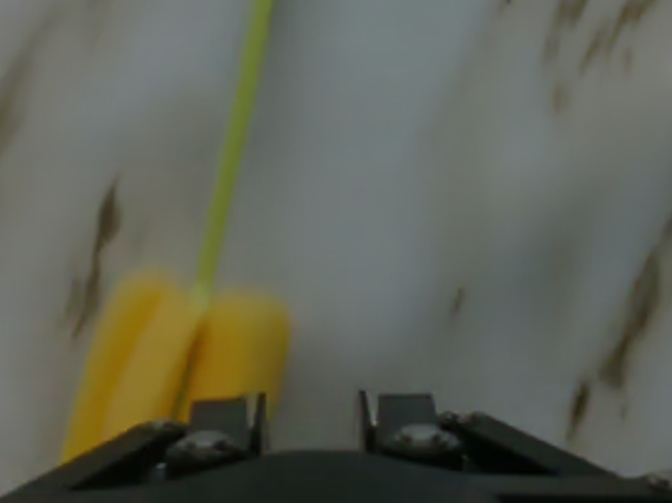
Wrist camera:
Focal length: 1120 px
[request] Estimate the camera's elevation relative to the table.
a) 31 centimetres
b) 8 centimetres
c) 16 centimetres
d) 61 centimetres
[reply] a
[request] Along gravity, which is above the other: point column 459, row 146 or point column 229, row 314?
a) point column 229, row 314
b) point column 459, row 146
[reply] a
